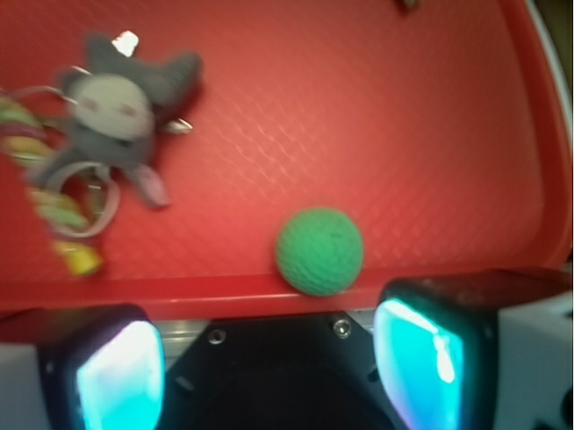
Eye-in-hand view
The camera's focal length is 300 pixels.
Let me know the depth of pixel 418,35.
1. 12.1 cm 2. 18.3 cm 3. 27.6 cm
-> 2
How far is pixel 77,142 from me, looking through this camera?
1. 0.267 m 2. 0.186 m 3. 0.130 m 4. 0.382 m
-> 3
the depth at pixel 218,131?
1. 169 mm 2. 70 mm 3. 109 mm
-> 1
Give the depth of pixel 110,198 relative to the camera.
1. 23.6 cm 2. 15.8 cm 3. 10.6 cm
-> 2
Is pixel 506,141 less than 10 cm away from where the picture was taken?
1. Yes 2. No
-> 2
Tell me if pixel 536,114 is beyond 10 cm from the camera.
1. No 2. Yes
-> 2
